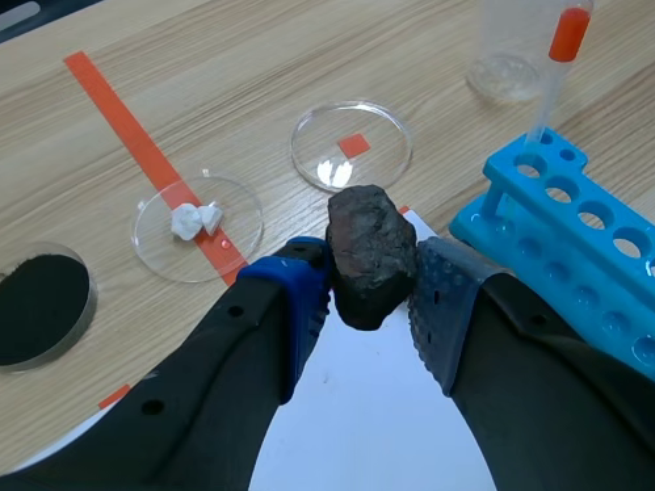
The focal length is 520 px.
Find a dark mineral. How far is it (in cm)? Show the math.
Position in the image: (370, 239)
Edges: (363, 186), (382, 320)
Span in the image = sqrt((382 - 363)^2 + (320 - 186)^2) = 135 px
True span: about 3.6 cm
Distance = focal length * true span / span in the image = 520 * 3.6 / 135 = 13.9 cm
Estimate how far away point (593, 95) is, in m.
0.401
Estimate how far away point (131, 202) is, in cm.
36.3
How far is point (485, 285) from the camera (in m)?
0.110
